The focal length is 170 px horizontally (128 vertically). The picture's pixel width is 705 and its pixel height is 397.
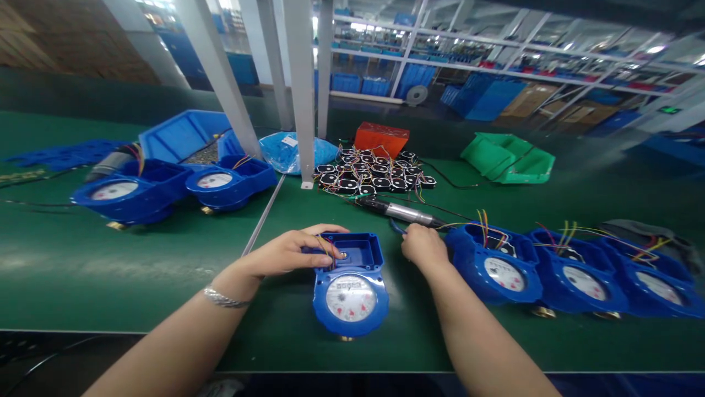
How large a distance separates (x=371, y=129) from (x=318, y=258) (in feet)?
1.775

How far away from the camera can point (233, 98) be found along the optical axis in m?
0.311

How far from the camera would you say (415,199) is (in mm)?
466

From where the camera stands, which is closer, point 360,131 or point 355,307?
point 355,307

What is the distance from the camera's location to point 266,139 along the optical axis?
1.580 feet

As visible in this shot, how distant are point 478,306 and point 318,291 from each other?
0.671 ft

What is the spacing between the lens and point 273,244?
0.688 ft

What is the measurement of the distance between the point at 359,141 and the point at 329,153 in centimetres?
13.3

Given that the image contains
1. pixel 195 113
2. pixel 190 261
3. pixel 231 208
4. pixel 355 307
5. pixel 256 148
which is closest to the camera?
pixel 355 307

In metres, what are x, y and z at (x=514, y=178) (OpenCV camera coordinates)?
(0.517, -0.082, 0.529)

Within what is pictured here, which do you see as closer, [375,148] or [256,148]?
[256,148]

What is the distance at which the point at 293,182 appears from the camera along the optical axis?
46.7cm

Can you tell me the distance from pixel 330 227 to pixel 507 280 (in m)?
0.260

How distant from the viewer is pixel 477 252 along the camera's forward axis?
0.257 m

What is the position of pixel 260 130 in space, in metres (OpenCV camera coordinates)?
(-0.280, -0.301, 0.578)

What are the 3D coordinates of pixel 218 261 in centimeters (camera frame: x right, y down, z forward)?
(-21.4, 14.1, 29.7)

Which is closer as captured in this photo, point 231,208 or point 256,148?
point 231,208

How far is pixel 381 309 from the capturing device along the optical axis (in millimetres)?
191

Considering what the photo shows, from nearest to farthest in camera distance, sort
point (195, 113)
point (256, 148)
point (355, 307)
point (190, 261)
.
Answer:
point (355, 307), point (190, 261), point (256, 148), point (195, 113)

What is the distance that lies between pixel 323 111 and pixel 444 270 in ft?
2.203

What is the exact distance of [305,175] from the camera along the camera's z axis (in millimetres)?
443

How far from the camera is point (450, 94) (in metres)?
4.043

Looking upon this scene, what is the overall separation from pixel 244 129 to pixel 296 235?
1.111 ft
